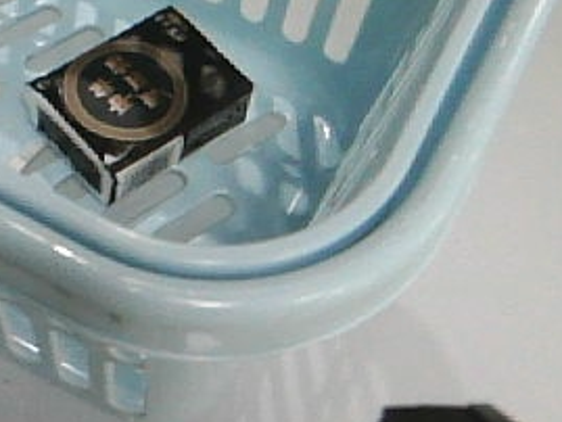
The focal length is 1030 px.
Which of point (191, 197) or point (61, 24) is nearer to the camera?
point (191, 197)

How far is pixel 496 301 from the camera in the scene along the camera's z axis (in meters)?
0.419

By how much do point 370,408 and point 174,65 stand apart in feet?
0.495

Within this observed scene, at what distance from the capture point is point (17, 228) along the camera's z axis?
0.190 m

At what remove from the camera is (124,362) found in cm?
29.1

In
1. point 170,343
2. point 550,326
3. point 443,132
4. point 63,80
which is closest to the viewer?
point 170,343

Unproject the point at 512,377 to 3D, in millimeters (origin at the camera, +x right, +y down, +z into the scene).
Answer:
(86, 63, 405)

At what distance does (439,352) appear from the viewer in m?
0.404

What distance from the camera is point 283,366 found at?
1.278 ft

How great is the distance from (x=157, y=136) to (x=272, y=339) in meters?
0.200

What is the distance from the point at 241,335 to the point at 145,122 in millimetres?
206

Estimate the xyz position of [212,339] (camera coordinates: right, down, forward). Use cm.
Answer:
(-1.3, 2.4, 19.5)

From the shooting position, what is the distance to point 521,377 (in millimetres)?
405

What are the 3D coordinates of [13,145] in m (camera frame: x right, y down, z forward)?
(-0.108, -0.027, 0.406)

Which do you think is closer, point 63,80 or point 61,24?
point 63,80

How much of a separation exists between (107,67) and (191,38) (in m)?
0.037

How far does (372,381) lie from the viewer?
39.4 centimetres

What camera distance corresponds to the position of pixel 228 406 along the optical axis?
1.239 ft

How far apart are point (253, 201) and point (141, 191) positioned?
0.149ft

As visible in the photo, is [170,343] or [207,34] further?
[207,34]

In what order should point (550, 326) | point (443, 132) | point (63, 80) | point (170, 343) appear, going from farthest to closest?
point (550, 326) → point (63, 80) → point (443, 132) → point (170, 343)

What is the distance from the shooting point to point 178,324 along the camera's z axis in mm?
191

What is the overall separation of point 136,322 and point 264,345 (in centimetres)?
2.6
